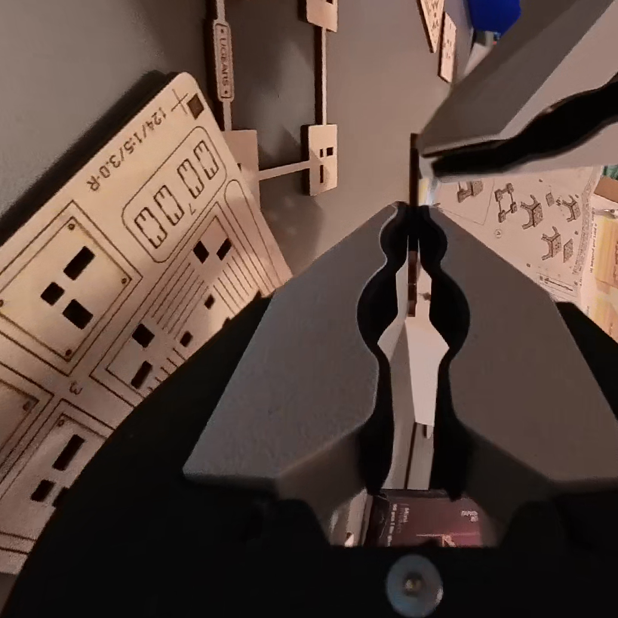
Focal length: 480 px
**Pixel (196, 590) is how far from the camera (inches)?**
2.2 in or so.

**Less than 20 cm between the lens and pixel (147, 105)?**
Yes.

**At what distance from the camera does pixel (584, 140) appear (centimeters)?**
It's roughly 11.1 cm from the lens.

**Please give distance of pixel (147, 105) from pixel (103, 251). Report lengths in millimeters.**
approx 30 mm

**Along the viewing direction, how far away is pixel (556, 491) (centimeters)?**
That's 6.0 cm.

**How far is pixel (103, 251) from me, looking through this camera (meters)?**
Depth: 0.103 m.

